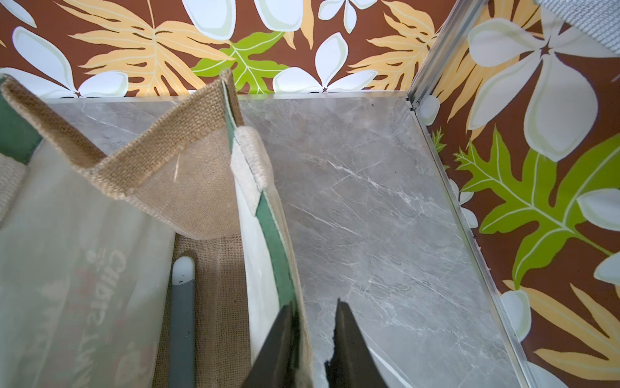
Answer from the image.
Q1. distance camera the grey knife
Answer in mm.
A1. approx. 263 millimetres

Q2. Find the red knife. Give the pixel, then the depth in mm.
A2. not in this picture

